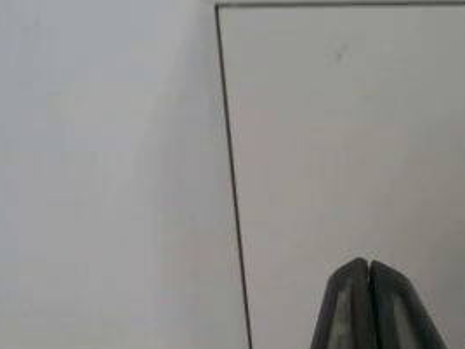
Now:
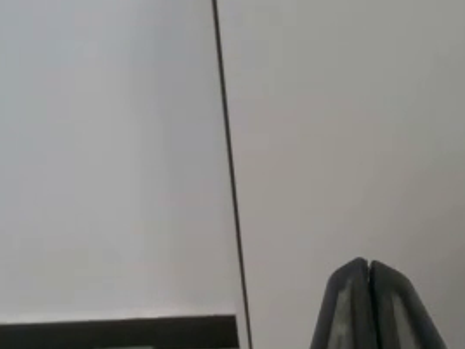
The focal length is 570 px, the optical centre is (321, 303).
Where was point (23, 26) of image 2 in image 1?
[65, 147]
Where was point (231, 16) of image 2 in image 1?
[251, 195]
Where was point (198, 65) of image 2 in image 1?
[215, 176]
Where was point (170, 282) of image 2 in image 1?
[184, 348]
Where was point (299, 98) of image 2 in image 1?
[304, 248]
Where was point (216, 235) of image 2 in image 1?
[226, 310]
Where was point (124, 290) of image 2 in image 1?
out of view
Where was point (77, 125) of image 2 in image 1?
[107, 223]
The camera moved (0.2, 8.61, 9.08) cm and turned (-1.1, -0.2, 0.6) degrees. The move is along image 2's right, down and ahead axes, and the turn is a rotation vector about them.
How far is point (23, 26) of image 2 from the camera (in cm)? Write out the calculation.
In image 1: (65, 147)
Lens distortion: small
With the camera's turn undone = (65, 147) rotated by (1.1, 0.2, -0.6) degrees = (64, 138)
Shift in y = 138 - 26 = 112 px
Pixels from centre = 138 - 303 = -165 px
Depth = (focal length × move down - pixels from centre × move ahead) / shift = (570 × 8.61 - (-165) × 9.08) / 112 = (4907.7 - (-1498.2)) / 112 = 6405.9 / 112 = 57.2 cm
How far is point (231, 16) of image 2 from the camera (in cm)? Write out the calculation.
In image 1: (251, 195)
Lens distortion: small
With the camera's turn undone = (251, 195) rotated by (1.1, 0.2, -0.6) degrees = (252, 184)
Shift in y = 184 - 16 = 168 px
Pixels from centre = 184 - 303 = -119 px
Depth = (focal length × move down - pixels from centre × move ahead) / shift = (570 × 8.61 - (-119) × 9.08) / 168 = (4907.7 - (-1080.52)) / 168 = 5988.22 / 168 = 35.6 cm
